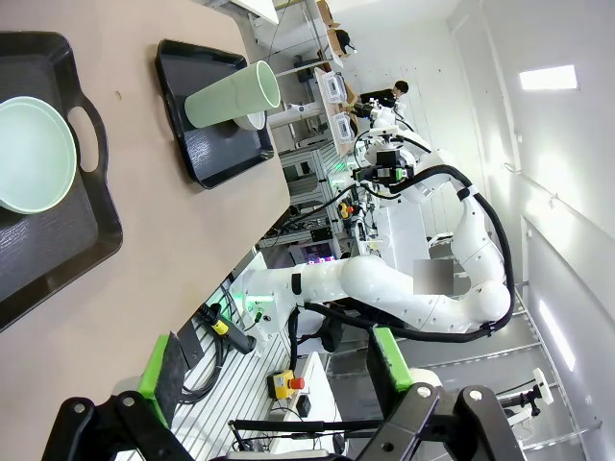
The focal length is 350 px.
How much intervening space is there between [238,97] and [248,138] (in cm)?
28.6

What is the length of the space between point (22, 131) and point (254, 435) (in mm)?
889

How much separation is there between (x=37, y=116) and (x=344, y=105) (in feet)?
7.658

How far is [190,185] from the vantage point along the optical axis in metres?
0.585

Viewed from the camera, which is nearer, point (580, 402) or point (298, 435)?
point (298, 435)

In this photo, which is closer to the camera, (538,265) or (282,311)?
(282,311)

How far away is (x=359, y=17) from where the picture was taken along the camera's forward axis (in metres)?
3.896

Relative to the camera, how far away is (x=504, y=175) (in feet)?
12.002

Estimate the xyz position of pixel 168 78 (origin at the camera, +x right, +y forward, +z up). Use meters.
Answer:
(-0.236, 0.549, 0.286)

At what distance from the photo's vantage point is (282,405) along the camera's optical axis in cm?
98.2

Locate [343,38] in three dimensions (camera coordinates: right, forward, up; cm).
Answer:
(46.3, 330.4, 213.5)

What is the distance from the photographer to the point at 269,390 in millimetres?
994

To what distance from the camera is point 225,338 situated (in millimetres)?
793

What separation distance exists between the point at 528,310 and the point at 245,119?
153.25 inches

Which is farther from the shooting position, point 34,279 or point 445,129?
point 445,129

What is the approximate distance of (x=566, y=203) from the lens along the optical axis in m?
2.297

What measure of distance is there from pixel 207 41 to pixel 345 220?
189.8 cm

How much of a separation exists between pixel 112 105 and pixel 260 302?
2.124 ft

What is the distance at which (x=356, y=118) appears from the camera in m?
2.430

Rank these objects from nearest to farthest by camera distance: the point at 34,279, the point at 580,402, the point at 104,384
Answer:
the point at 34,279
the point at 104,384
the point at 580,402

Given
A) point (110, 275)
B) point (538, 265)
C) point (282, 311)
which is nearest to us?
point (110, 275)

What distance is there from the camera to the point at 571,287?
93.25 inches

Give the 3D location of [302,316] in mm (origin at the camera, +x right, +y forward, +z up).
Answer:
(14, 2412, -552)
